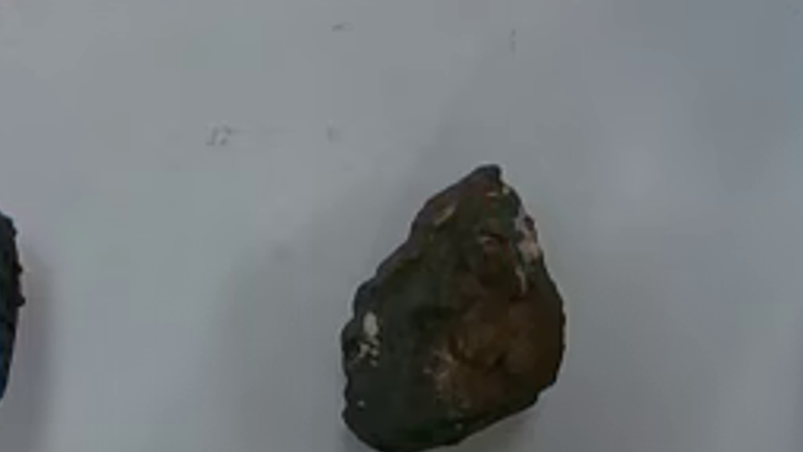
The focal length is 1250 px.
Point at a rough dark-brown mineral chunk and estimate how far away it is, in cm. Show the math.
Position in the image: (453, 333)
Opposite edges: (346, 366), (544, 267)
Span in the image = √((544 − 346)² + (366 − 267)²) = 221 px
True span ≈ 2.1 cm
Distance = focal length × true span / span in the image = 1250 × 2.1 / 221 = 11.9 cm
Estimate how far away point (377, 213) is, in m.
0.13
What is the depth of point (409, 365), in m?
0.11
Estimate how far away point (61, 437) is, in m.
0.13
